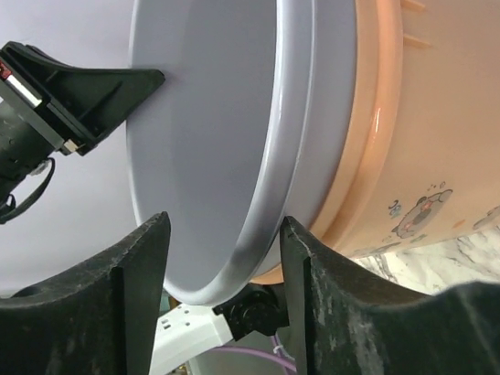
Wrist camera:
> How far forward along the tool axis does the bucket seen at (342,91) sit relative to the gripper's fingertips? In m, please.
0.025 m
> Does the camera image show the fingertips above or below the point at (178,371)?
Above
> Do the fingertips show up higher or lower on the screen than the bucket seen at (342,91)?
Lower
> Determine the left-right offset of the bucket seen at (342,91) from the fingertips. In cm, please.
Right by 4.4 cm
